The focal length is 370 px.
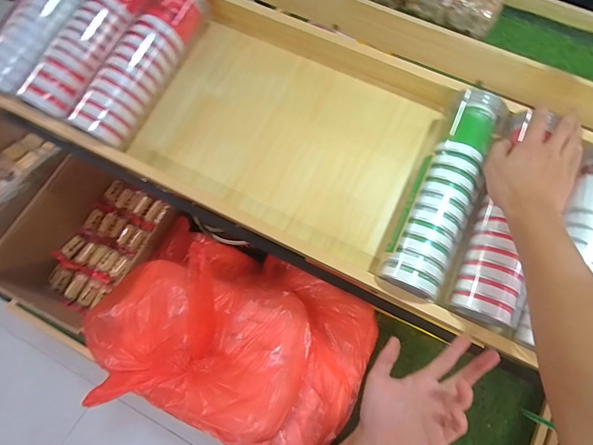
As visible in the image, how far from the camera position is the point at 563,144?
42.3 cm

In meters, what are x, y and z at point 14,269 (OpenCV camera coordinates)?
(-0.610, 0.103, 0.875)

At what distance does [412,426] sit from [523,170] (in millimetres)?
313

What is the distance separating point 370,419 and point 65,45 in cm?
67.2

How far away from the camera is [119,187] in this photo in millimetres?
975

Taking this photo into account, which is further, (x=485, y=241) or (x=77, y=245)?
(x=77, y=245)

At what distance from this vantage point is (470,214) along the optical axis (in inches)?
18.48

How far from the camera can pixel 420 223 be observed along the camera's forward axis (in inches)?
18.39

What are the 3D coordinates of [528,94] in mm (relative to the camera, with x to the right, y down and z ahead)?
(383, -210, 581)

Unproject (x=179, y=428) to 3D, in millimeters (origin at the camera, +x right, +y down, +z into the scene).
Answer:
(-443, 792, 1465)

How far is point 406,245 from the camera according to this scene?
0.465 m

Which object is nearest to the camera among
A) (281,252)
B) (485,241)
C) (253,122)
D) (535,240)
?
(535,240)

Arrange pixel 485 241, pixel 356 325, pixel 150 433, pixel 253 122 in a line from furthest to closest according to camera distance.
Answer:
pixel 150 433 → pixel 356 325 → pixel 253 122 → pixel 485 241

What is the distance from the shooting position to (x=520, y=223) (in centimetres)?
38.1

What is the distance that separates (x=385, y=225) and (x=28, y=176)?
0.759 m

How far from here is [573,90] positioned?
1.795ft

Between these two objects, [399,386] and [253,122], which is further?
[253,122]

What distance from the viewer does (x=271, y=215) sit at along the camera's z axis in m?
0.565

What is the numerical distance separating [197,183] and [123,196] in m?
0.461

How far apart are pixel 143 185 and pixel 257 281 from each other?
1.347 ft

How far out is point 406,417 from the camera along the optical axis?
395 mm

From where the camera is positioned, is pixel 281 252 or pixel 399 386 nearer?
pixel 399 386

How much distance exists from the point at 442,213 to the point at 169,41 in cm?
48.9
